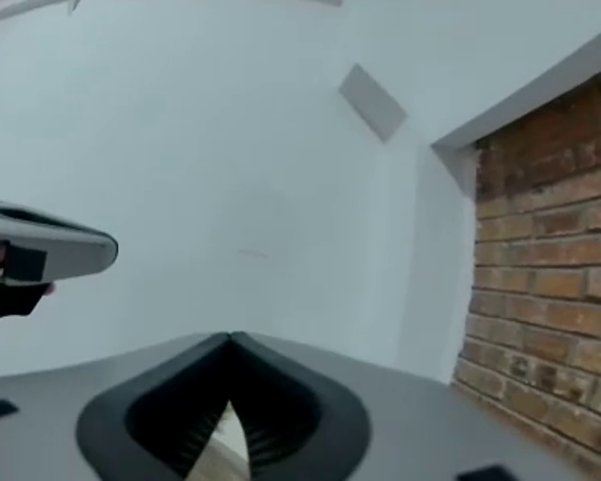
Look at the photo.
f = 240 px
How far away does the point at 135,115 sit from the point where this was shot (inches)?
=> About 22.4 inches
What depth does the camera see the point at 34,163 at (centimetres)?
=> About 46.4 centimetres
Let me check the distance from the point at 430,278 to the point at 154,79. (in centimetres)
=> About 100.8 centimetres
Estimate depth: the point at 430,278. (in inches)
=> About 23.9 inches
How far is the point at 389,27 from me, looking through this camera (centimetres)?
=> About 63.2 centimetres
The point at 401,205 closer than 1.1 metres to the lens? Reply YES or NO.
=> YES
